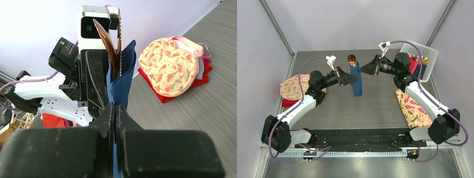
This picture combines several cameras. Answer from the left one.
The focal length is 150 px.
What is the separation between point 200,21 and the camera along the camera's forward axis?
655 millimetres

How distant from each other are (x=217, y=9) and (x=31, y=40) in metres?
0.827

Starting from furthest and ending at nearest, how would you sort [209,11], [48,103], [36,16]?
[209,11], [36,16], [48,103]

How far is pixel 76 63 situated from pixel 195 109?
391mm

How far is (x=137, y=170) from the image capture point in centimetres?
2.9

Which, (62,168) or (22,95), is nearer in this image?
(62,168)

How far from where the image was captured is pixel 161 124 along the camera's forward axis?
520 mm

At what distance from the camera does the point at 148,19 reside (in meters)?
0.672

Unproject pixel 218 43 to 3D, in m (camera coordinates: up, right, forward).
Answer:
(0.167, 0.367, 0.530)

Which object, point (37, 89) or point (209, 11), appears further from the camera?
point (209, 11)

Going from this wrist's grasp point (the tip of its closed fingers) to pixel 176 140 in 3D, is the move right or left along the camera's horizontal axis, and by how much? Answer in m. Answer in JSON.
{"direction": "right", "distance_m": 0.016}

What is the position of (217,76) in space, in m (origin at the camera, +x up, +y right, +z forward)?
(0.041, 0.321, 0.466)

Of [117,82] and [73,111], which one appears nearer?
[117,82]

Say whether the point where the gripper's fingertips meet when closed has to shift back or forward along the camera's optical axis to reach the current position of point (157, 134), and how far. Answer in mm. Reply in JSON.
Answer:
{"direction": "back", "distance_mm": 116}

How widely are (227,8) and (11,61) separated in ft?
3.218

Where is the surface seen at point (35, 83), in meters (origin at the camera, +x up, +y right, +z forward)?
(0.015, -0.237, 0.406)

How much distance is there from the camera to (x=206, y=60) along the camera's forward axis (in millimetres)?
506

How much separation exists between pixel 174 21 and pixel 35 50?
2.212 ft

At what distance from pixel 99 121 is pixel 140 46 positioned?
706 millimetres

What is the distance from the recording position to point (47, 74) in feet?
2.464

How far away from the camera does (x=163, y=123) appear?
51.4 centimetres

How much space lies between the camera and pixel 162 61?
56.6 cm

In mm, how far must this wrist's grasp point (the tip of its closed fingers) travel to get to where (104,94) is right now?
51

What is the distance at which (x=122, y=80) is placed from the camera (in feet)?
0.450

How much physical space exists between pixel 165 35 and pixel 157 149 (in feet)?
2.587

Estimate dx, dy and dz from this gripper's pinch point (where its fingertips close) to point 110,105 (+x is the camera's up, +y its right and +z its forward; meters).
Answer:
(0.003, -0.005, -0.016)

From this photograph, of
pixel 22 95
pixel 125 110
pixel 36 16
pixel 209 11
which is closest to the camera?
pixel 125 110
